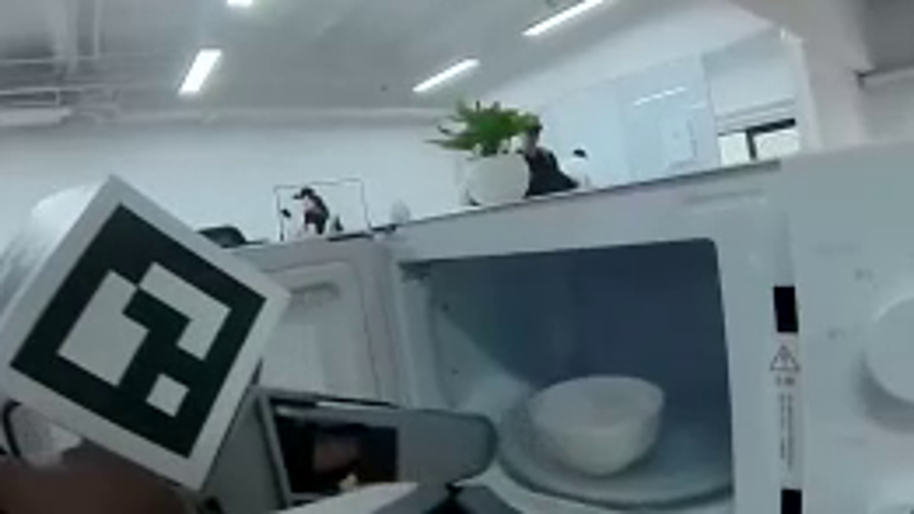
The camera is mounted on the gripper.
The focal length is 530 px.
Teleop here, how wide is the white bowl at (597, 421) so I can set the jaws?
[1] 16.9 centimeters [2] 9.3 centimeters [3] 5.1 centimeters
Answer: 2
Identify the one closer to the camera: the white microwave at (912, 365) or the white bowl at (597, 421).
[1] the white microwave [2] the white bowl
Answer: 1
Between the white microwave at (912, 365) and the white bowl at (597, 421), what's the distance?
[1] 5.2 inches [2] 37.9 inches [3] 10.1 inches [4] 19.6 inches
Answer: 3
